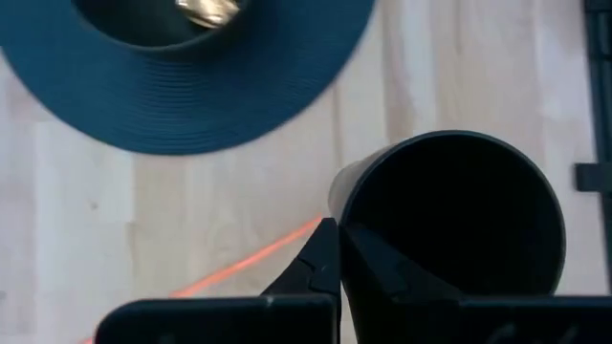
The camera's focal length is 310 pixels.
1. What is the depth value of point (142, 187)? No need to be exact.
Close to 28 cm.
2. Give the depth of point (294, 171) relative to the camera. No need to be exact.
I'd estimate 28 cm.
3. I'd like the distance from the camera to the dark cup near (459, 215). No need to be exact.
Somewhere near 14 cm.
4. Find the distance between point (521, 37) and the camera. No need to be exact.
I'd say 28 cm.
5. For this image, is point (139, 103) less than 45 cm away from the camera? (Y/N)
Y
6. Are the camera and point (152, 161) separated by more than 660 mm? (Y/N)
N
